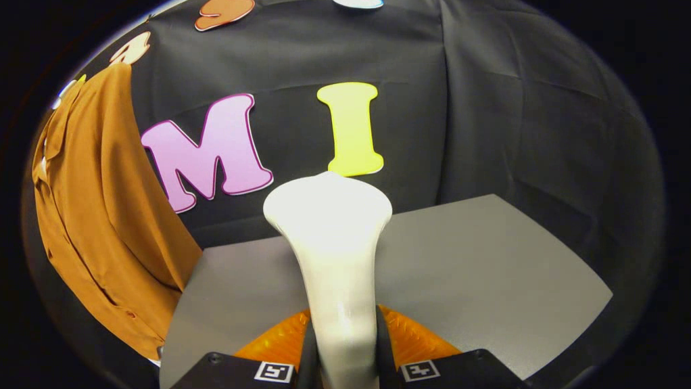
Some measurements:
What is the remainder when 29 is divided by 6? The remainder is 5.
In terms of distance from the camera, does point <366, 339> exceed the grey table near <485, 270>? nope
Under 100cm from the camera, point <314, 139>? yep
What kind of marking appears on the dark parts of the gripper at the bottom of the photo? Black and white square markers.
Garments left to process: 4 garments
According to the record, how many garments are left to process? 4 garments.
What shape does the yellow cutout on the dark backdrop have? The capital letter I.
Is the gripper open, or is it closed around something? The gripper is closed around a white object.
